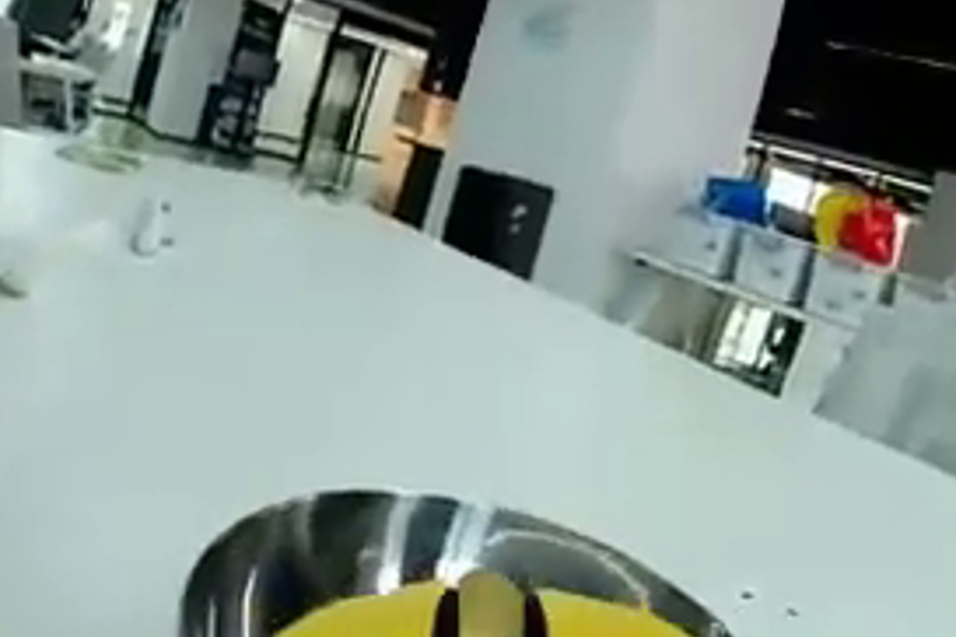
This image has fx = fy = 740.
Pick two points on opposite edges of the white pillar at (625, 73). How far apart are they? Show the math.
Actual span ≈ 139.4 cm
Opposite edges: (482, 32), (755, 111)
Apparent span = sqrt((755 - 482)^2 + (111 - 32)^2) = 284 px
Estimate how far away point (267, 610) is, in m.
0.220
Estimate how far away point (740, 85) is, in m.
3.365
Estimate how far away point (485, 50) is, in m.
3.563
